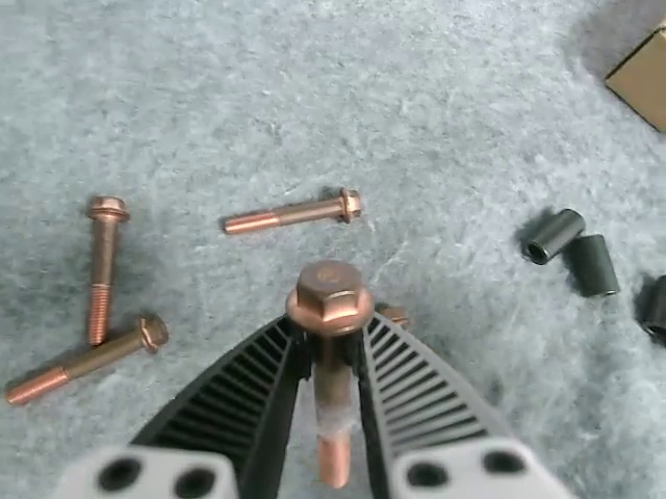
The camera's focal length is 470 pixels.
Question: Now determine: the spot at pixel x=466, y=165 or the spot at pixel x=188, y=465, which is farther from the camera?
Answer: The spot at pixel x=466, y=165

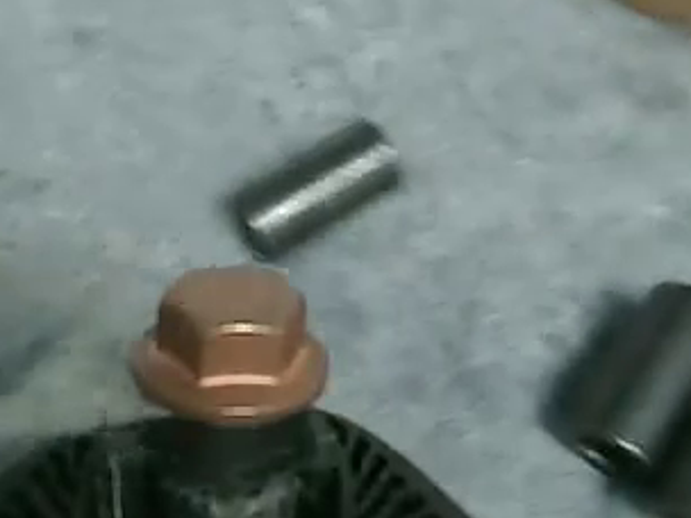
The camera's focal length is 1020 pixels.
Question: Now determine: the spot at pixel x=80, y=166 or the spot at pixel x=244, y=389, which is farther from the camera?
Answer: The spot at pixel x=80, y=166

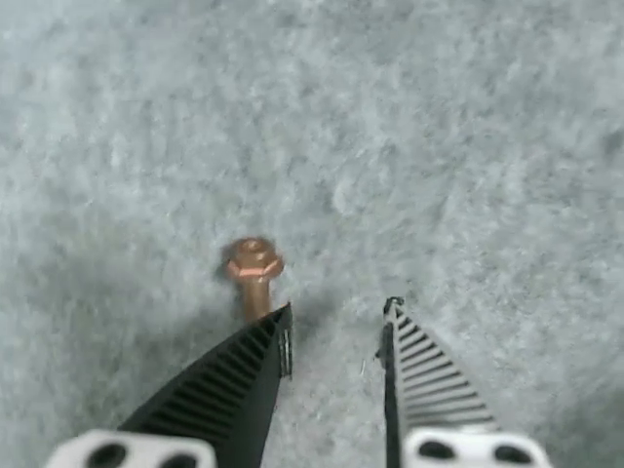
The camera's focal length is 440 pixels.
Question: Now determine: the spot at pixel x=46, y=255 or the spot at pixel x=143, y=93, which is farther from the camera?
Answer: The spot at pixel x=46, y=255

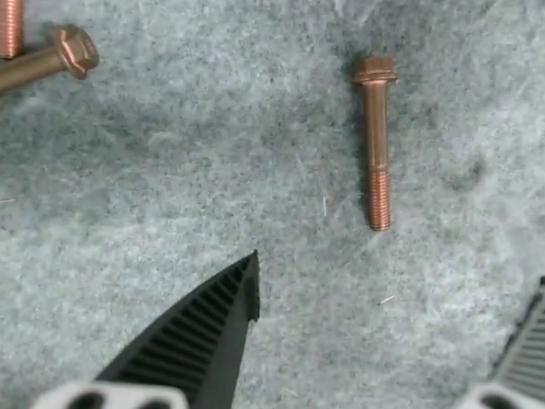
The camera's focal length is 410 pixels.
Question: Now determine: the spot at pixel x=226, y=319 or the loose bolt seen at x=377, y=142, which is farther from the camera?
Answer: The loose bolt seen at x=377, y=142

